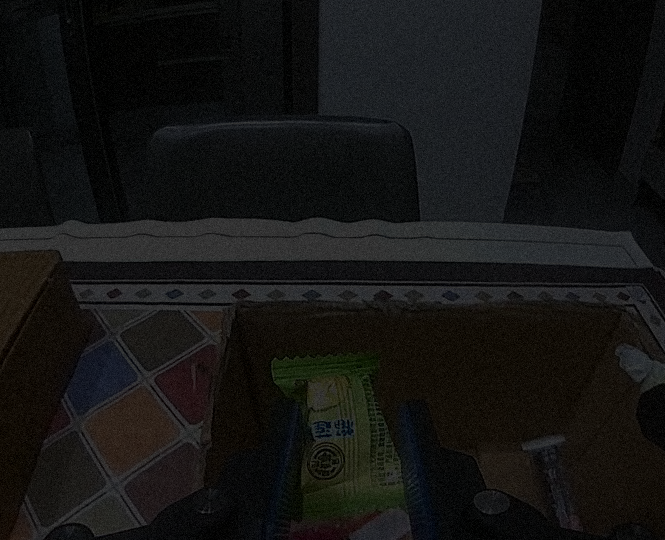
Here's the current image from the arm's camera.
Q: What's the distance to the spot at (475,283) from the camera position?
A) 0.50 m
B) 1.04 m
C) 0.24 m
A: A)
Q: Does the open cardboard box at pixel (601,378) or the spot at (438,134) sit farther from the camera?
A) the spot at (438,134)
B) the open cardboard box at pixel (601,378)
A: A)
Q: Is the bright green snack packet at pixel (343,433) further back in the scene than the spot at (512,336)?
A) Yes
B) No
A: B)
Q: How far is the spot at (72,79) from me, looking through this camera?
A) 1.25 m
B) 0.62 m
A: A)
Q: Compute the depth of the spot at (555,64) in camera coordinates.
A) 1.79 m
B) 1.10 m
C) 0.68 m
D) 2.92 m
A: D)
